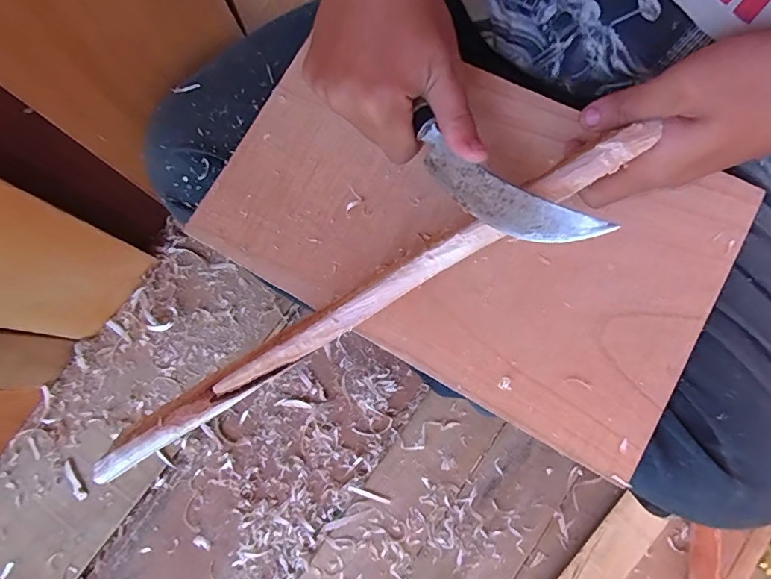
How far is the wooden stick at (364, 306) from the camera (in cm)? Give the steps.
Edge pixels: (91, 472), (656, 121)
True span ≈ 38.7 cm
Span in pixels = √((656 - 91)² + (472 - 121)²) = 665 px
Focal length ≈ 470 px
Depth = focal length × true span / span in pixels = 470 × 38.7 / 665 = 27.4 cm
